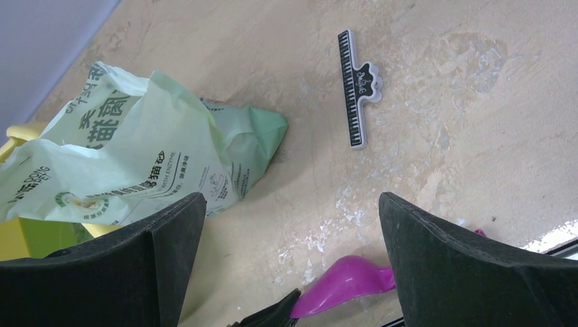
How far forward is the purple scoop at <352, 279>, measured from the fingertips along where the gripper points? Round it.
2 centimeters
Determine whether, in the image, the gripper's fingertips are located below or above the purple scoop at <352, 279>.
above
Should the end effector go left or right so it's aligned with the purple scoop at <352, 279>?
right
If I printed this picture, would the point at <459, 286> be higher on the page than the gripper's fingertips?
no
